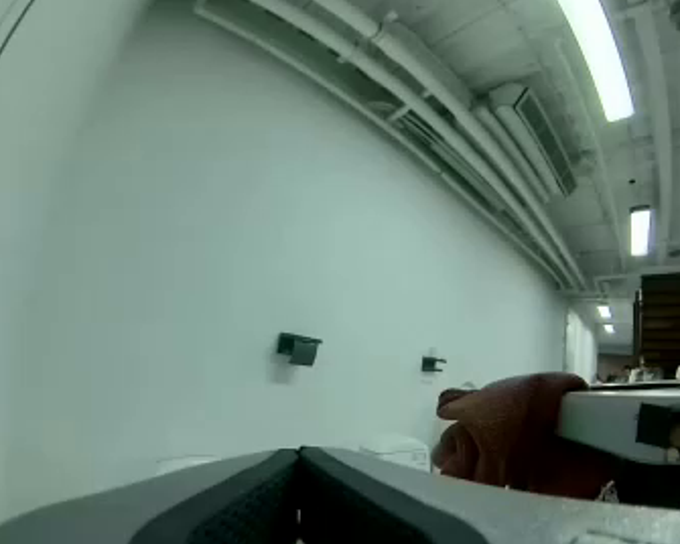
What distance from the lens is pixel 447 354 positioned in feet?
7.284

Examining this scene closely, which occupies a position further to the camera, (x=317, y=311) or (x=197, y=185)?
(x=317, y=311)

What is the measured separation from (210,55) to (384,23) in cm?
86.1

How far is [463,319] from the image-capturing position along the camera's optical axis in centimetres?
239.9

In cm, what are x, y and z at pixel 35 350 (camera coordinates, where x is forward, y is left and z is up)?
(72.5, 102.6, -25.3)

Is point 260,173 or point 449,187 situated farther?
point 449,187

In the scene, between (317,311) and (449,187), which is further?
(449,187)

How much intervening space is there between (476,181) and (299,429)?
2264 mm

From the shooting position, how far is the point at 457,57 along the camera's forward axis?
1683mm

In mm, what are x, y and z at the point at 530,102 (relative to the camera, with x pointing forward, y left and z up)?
(1703, -1221, 1074)

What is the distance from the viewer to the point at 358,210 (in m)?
1.735

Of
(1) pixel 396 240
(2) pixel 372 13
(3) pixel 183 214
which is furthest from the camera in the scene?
(1) pixel 396 240

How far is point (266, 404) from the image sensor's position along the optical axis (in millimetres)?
1276

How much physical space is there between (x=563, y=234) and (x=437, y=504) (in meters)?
4.318

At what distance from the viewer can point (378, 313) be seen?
1775 millimetres

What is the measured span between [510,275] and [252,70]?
3.004m

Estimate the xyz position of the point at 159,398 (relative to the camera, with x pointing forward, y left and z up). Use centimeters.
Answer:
(98.9, 68.4, -48.5)

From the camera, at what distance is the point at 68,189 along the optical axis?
83.9 cm

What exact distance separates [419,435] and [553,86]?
2494 millimetres

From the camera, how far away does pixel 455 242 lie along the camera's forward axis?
94.50 inches

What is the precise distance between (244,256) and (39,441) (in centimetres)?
108.9

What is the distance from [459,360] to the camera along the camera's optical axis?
2.336 meters

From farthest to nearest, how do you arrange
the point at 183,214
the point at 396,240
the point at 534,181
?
the point at 534,181
the point at 396,240
the point at 183,214
